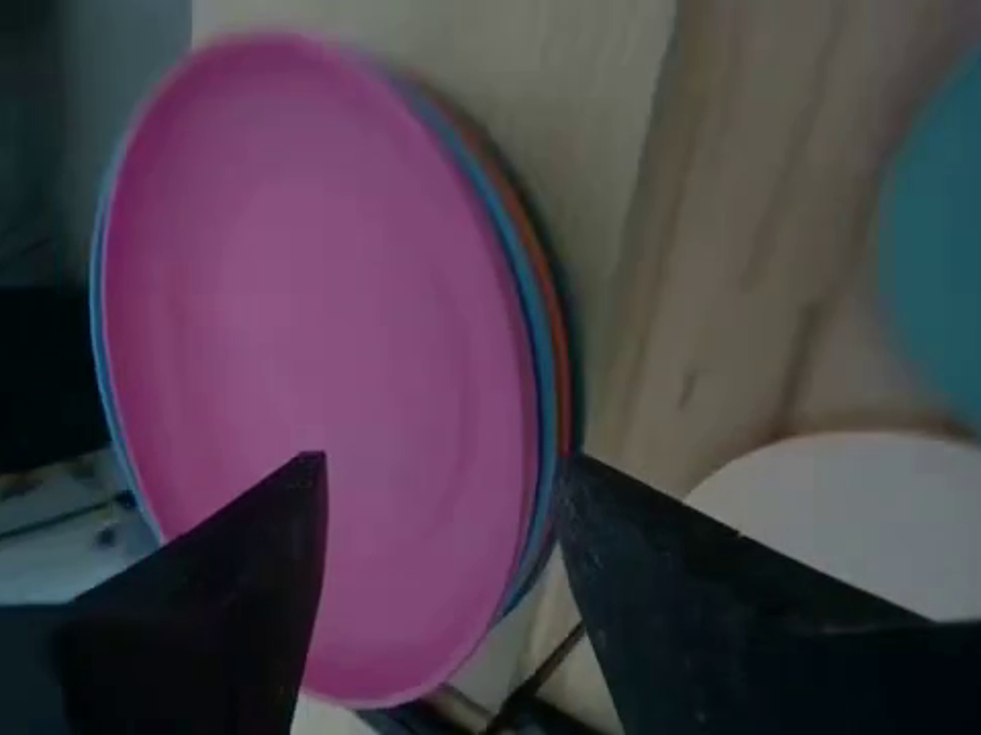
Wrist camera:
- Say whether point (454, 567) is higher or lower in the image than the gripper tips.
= lower
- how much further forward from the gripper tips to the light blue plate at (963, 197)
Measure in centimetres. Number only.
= 14.7
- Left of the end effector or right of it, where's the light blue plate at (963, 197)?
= right
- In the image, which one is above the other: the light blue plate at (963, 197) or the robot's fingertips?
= the light blue plate at (963, 197)
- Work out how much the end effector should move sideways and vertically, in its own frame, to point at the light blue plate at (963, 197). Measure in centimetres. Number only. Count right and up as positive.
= [19.4, 3.5]
